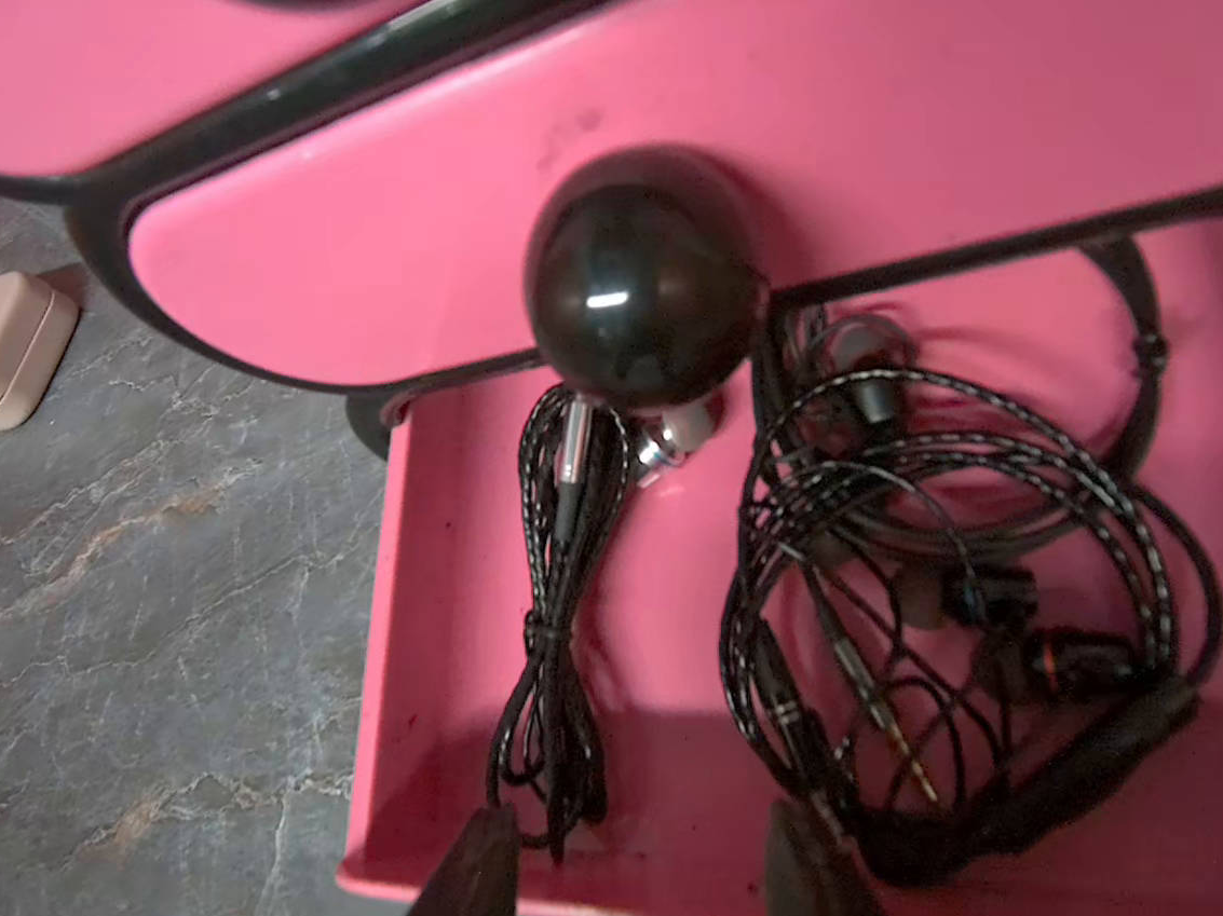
1. What would you say the width of the black knob located at x=647, y=289 is? Reply in plain English.
roughly 26 mm
2. i need the depth for the black knob located at x=647, y=289
Reply in plain English.
Roughly 81 mm.
